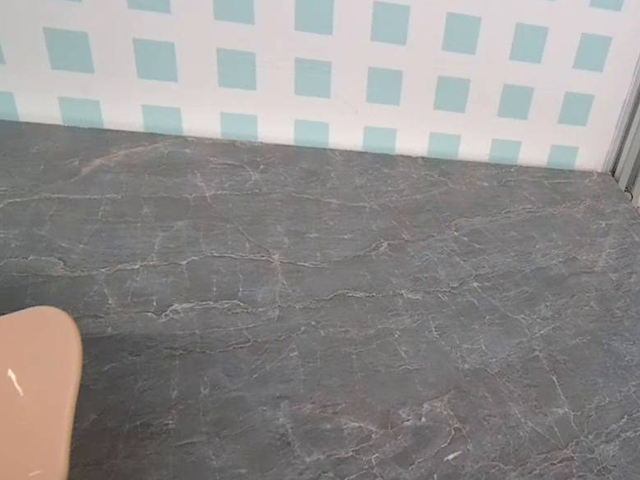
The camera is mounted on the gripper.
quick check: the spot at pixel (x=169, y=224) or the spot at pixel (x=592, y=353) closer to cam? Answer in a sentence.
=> Looking at the spot at pixel (x=169, y=224) and the spot at pixel (x=592, y=353), the camera sits closer to the spot at pixel (x=592, y=353).
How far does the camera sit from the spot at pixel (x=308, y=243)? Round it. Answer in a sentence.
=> From the look of it, the spot at pixel (x=308, y=243) is 15 inches from the camera.
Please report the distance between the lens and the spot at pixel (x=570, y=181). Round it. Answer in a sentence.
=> The photo places the spot at pixel (x=570, y=181) at a depth of 18 inches.
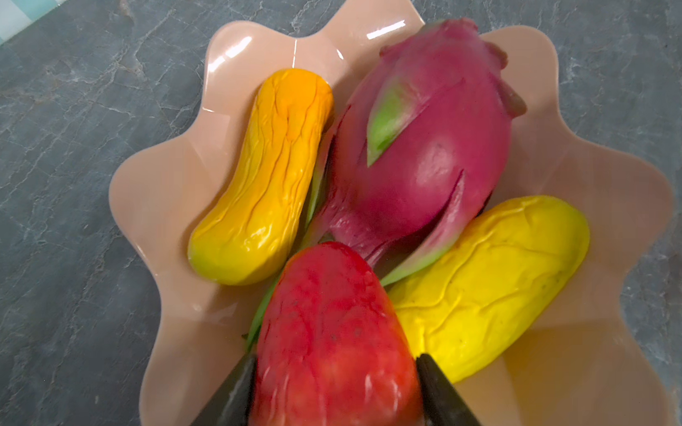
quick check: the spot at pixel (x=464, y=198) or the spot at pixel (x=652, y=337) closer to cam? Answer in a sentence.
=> Looking at the spot at pixel (x=464, y=198) and the spot at pixel (x=652, y=337), the camera sits closer to the spot at pixel (x=464, y=198).
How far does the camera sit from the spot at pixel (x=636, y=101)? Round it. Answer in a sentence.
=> From the look of it, the spot at pixel (x=636, y=101) is 10 inches from the camera.
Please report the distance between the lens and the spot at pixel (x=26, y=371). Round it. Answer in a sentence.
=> The photo places the spot at pixel (x=26, y=371) at a depth of 6 inches.
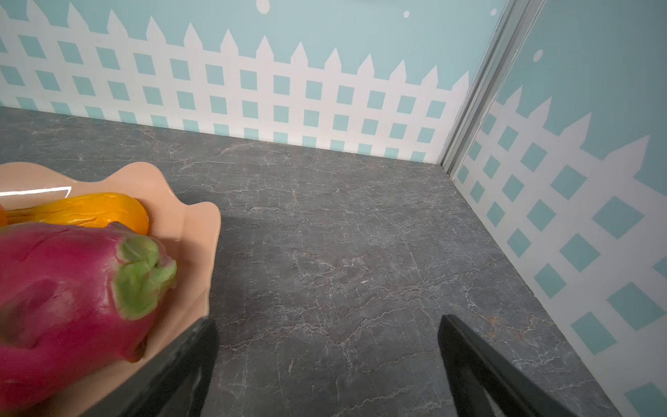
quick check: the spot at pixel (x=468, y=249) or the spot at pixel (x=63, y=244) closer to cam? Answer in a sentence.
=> Looking at the spot at pixel (x=468, y=249) and the spot at pixel (x=63, y=244), the camera sits closer to the spot at pixel (x=63, y=244).
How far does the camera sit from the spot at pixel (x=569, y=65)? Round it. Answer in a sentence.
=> From the look of it, the spot at pixel (x=569, y=65) is 12 inches from the camera.
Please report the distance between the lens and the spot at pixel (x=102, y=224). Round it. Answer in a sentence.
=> The photo places the spot at pixel (x=102, y=224) at a depth of 7 inches.
